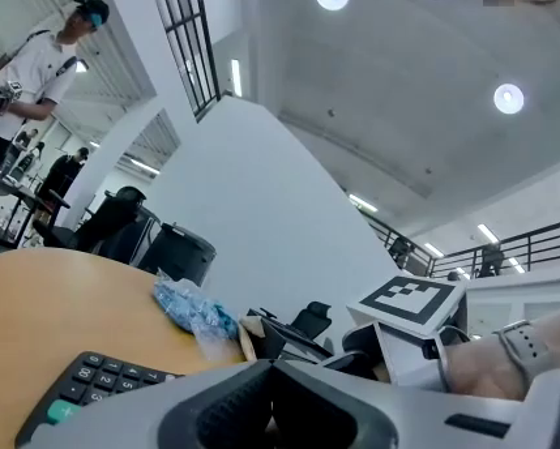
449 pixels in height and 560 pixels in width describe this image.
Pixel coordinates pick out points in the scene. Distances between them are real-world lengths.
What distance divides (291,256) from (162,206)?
189.5cm

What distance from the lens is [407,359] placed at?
0.252 feet

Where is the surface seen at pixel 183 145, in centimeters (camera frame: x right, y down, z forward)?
(-148.1, -128.7, 289.0)

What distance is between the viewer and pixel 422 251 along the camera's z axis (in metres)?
4.768

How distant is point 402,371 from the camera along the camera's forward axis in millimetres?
72

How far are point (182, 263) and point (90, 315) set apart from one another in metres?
1.695

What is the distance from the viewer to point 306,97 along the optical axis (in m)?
4.772

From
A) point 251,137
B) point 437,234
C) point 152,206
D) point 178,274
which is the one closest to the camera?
point 178,274

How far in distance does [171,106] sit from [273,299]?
9.818 feet

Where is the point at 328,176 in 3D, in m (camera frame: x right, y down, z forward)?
(0.733, -0.739, 3.021)

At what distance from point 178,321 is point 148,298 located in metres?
0.121

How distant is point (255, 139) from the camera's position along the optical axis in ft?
9.926

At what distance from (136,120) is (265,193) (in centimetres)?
191.4

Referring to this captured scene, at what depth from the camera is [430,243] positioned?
5693mm

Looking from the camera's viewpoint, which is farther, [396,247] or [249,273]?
[396,247]

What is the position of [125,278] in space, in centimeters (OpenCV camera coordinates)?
(-38.4, 12.0, 39.8)

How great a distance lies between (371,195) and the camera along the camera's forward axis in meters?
6.340

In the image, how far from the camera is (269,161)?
2920 mm

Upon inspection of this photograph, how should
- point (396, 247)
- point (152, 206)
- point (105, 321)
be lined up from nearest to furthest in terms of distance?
point (105, 321)
point (152, 206)
point (396, 247)

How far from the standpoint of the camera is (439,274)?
4.434 m

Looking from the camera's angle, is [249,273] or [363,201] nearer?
[249,273]

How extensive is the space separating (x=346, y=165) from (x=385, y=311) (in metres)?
6.450

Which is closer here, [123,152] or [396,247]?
[123,152]
